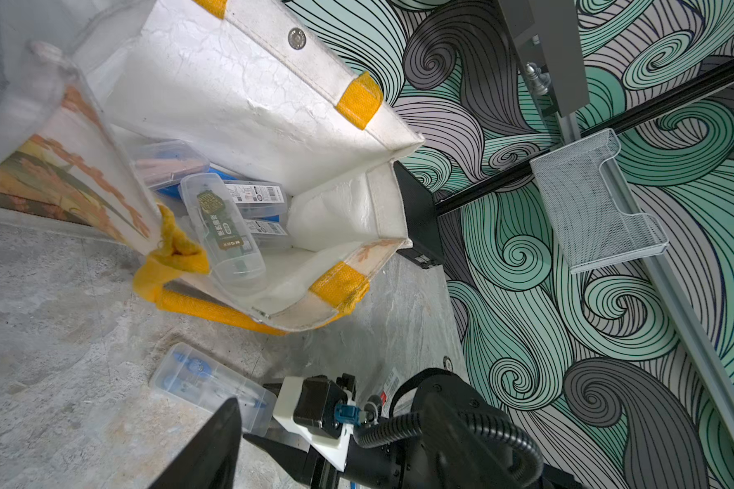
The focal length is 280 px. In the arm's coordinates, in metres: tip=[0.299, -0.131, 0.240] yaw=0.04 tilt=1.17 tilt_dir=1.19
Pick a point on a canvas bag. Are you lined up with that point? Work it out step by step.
Canvas bag: pixel (177, 67)
Spot straight below the gripper: (147, 414)
Error right in the image ~ -0.078 m, after correcting for the viewing angle (in raw pixels, the point is right of the landing spot)
Error up in the image ~ 0.199 m
Image right, in the arm's axes = (cos(yaw), sin(yaw)) = (cos(0.04), sin(0.04)) = (0.999, 0.040)
Image up, in the arm's axes = (-sin(yaw), cos(yaw)) = (-0.040, 0.999)
Move = error right * image right + error up * image up = -0.078 * (0.999, 0.040) + 0.199 * (-0.040, 0.999) = (-0.086, 0.196) m
New position = tip + move = (0.299, -0.131) + (-0.086, 0.196) = (0.213, 0.065) m
Length of the move = sqrt((-0.086)**2 + 0.196**2) = 0.214 m
Lined up (within 0.02 m)? 0.214 >= 0.02, so no
